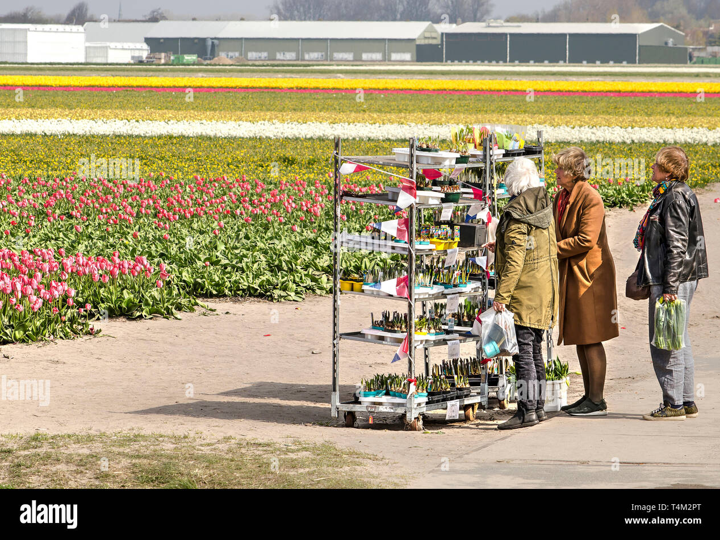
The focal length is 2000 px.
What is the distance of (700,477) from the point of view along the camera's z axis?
38.0ft

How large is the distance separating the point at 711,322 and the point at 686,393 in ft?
31.2

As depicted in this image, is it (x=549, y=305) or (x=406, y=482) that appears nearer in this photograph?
(x=406, y=482)

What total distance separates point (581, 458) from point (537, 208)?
2.66 m

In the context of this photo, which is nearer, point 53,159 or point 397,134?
point 53,159

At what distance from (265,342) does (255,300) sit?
4.30 metres

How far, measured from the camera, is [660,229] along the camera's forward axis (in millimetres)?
14913

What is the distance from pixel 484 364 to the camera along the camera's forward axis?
16.7 metres

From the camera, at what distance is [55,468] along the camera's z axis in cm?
1288

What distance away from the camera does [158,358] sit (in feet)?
67.5

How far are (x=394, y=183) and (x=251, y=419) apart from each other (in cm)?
2365

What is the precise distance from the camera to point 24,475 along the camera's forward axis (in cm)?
1257

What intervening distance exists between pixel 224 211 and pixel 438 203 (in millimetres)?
19274

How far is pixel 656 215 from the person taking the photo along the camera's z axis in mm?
14937

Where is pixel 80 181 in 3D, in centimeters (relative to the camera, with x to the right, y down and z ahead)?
(-567, -179, 4053)

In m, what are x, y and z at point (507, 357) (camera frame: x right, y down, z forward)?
(1.30, 0.77, 17.64)

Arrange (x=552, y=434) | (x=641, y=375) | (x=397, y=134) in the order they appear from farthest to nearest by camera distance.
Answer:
1. (x=397, y=134)
2. (x=641, y=375)
3. (x=552, y=434)

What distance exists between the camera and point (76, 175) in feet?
143

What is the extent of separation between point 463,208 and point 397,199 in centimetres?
258

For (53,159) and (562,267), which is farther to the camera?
(53,159)

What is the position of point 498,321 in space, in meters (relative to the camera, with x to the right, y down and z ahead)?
(1.03, 0.38, 14.80)

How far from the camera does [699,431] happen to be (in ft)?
46.5

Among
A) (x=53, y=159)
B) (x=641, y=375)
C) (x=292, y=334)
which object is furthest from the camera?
(x=53, y=159)
